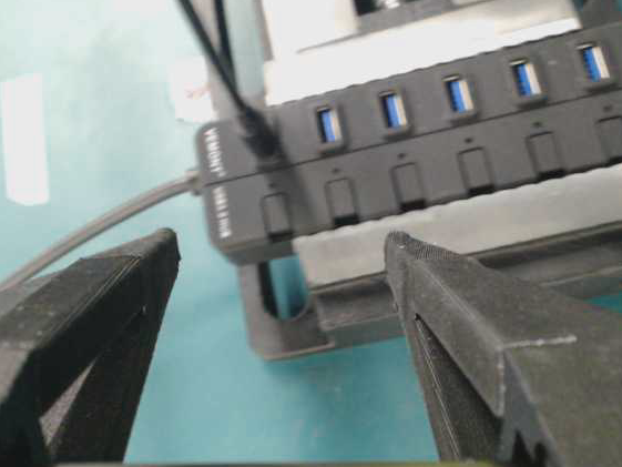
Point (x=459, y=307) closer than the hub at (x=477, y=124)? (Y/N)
Y
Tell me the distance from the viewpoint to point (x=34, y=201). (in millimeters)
I'd estimate 304 mm.
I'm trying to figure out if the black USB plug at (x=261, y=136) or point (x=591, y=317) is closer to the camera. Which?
Pretty sure it's point (x=591, y=317).
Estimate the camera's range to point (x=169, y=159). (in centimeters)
About 29.8 cm.
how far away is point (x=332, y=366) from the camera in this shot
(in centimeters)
26.3 cm.
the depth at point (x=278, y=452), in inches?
10.1 in or so.
